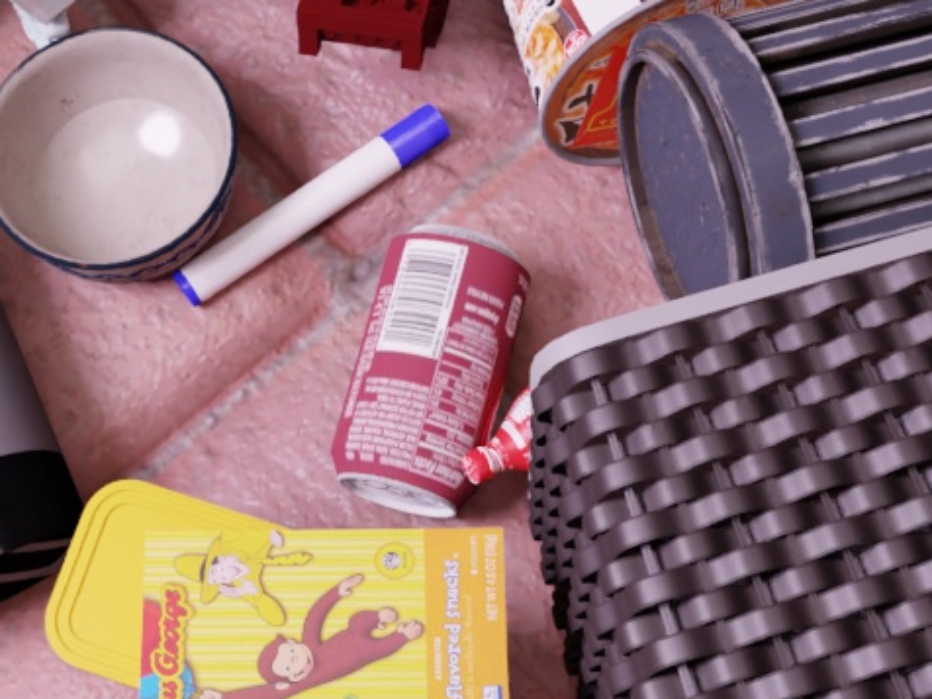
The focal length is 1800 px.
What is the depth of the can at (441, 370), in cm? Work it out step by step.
Edges: (471, 232), (391, 509)
Physical span ≈ 12.2 cm
Apparent span = sqrt((471 - 391)^2 + (509 - 232)^2) = 288 px
Distance from the camera = focal length * physical span / apparent span = 1800 * 12.2 / 288 = 76.2 cm
